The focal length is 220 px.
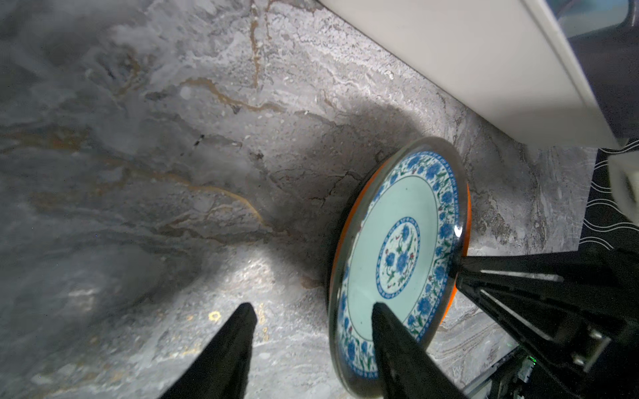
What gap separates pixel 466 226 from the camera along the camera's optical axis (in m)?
0.200

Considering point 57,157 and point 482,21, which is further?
point 482,21

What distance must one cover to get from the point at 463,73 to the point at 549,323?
17.3 centimetres

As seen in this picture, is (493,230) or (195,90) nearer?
(195,90)

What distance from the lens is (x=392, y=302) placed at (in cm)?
18.1

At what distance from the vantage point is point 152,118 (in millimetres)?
92

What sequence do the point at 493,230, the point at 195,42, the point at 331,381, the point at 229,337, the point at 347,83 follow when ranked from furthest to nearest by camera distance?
the point at 493,230
the point at 331,381
the point at 347,83
the point at 195,42
the point at 229,337

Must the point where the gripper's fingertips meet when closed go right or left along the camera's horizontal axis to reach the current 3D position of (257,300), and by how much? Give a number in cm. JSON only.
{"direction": "left", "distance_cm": 3.2}

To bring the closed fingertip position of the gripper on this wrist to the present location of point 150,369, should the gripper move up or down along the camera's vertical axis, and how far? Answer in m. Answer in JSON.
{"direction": "down", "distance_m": 0.028}

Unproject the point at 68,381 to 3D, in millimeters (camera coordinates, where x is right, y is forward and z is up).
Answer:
(-99, 90, -73)

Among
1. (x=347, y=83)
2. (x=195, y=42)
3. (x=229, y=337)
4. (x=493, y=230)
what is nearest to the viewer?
(x=229, y=337)

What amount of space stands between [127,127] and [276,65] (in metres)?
0.070

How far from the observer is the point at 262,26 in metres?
0.108

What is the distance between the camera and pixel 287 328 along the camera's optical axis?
0.457 ft

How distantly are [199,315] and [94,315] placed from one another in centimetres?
4.0

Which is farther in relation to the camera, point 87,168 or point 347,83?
point 347,83

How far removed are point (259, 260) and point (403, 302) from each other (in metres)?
0.135

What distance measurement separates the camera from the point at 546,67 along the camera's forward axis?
4.70 inches

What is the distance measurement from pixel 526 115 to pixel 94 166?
280 mm

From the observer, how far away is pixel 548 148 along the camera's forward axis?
0.332m

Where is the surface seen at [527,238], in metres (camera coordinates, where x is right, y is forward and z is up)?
(0.318, 0.334, -0.071)

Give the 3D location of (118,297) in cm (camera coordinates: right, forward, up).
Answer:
(-8.3, 9.4, -4.3)

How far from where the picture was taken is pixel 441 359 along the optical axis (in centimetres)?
24.8

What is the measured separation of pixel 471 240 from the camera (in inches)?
9.67

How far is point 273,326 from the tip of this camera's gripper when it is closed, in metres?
0.054

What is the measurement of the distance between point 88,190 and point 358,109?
5.41 inches

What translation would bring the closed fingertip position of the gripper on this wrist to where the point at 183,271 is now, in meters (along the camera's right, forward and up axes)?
(-0.061, 0.011, 0.014)
